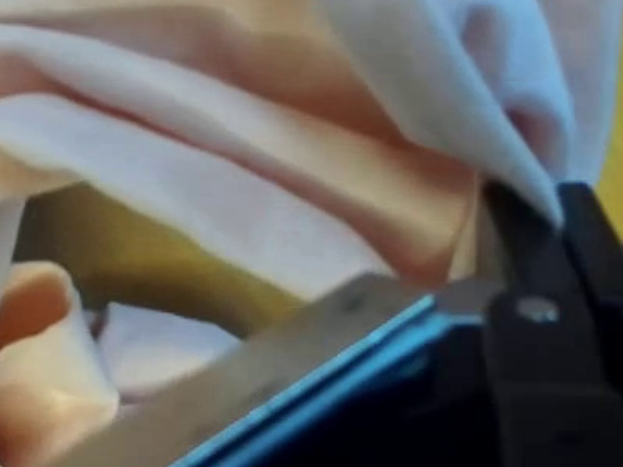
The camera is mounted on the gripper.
Q1. Estimate the real-world distance between the surface at 313,235 and the surface at 245,419. Answer in cm. Answer in JSON.
A1. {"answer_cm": 8.2}

Q2. What is the distance between the surface at 244,183 and the surface at 541,196, measured point to point? Answer in cm. Answer in JSON.
A2. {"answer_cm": 5.3}

Q3. what depth is the surface at 313,235 at
Answer in cm. Answer in JSON.
A3. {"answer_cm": 18.9}

Q4. the depth at the surface at 245,419? Answer in cm. Answer in JSON.
A4. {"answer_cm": 10.8}

